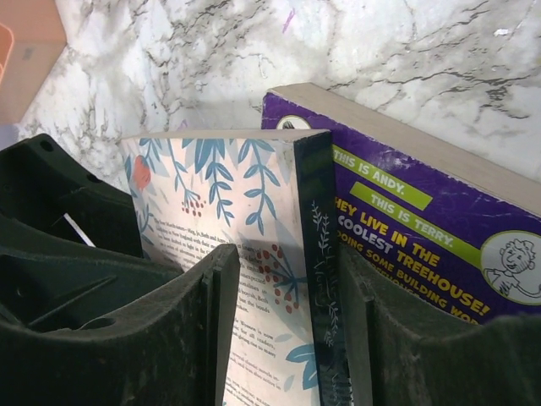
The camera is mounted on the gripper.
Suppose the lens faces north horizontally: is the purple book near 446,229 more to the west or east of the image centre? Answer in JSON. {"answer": "east"}
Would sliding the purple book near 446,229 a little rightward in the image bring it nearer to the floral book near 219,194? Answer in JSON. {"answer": "no"}
